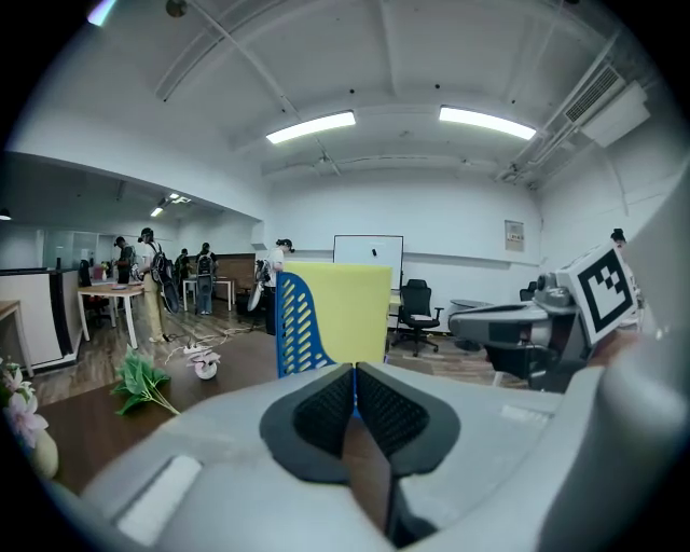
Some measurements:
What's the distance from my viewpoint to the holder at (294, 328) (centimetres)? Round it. Roughly 34 cm.
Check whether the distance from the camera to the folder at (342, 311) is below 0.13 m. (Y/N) N
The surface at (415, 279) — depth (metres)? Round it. 2.64 m, roughly.
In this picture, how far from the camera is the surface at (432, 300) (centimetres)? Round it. Estimated at 265 cm.
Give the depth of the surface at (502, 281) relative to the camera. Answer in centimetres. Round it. I'd estimate 230 cm.
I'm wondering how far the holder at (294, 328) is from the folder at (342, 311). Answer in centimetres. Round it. Estimated: 12 cm.
